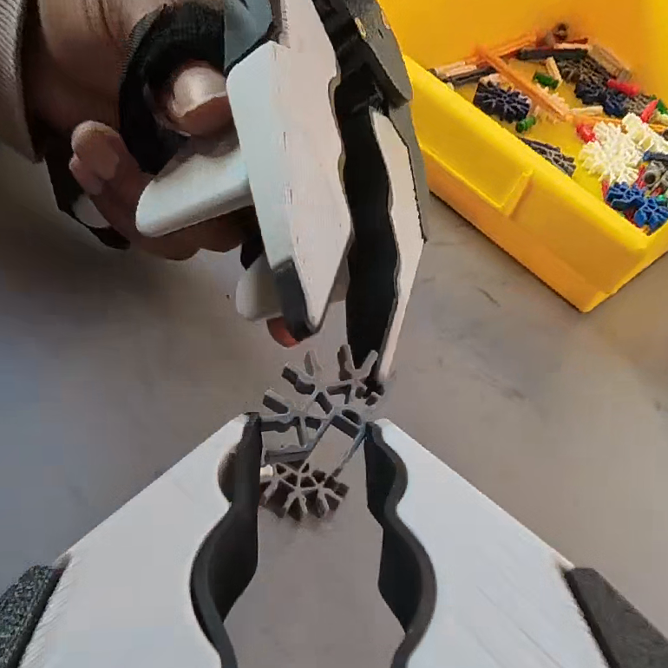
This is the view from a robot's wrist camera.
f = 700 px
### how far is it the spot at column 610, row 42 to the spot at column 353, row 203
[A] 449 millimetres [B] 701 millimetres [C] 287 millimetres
A

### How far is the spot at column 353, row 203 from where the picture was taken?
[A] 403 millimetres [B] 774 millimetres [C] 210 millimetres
C

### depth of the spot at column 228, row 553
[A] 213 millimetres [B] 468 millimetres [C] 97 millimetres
C

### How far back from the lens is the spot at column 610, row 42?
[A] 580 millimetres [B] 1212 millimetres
A

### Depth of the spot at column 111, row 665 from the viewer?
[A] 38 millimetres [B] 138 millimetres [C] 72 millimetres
C

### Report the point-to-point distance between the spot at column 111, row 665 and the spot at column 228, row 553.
27 millimetres.

